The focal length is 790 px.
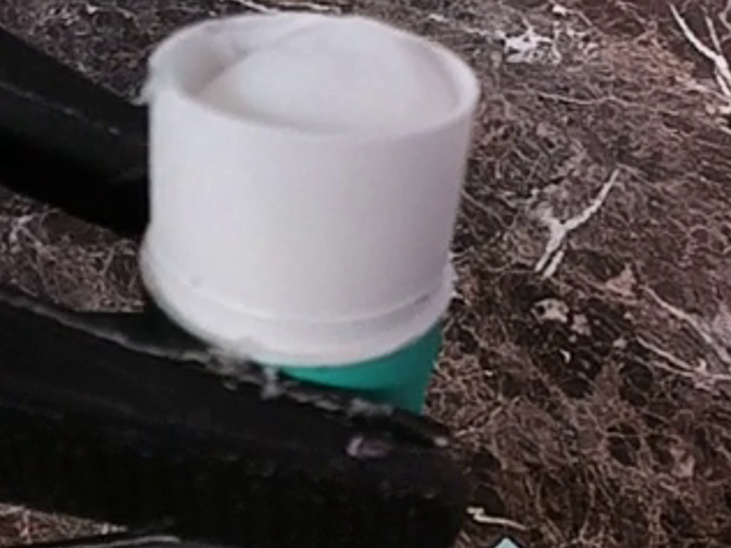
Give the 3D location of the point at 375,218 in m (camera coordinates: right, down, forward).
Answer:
(0.001, -0.003, 0.047)

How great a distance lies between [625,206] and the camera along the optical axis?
1.231 feet

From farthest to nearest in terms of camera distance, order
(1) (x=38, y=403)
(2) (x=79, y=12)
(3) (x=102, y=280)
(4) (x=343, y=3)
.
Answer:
(2) (x=79, y=12) → (4) (x=343, y=3) → (3) (x=102, y=280) → (1) (x=38, y=403)

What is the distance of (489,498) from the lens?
0.325 m

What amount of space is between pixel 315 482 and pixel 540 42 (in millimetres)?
417

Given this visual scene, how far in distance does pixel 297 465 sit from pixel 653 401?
1.034 feet

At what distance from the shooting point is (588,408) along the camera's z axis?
335mm

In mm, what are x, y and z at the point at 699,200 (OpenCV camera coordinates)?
(166, -32, 370)

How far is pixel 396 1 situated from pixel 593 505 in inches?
12.01

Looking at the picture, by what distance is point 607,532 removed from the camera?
31.1 cm

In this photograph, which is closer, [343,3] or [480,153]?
[480,153]

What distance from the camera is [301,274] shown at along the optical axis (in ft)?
0.158

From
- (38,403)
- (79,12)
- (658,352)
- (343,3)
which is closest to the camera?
(38,403)

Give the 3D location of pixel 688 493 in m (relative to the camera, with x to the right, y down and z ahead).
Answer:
(0.137, 0.095, 0.311)

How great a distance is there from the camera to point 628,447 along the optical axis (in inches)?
12.78

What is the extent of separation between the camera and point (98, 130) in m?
0.066

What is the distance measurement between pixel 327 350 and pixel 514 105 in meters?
0.380

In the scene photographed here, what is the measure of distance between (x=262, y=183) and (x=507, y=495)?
303mm

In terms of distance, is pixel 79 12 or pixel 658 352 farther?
pixel 79 12

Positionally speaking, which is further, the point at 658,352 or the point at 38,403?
the point at 658,352

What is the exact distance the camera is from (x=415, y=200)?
4.8 cm

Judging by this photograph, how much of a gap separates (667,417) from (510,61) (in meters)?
0.210

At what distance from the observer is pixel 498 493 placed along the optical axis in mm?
325
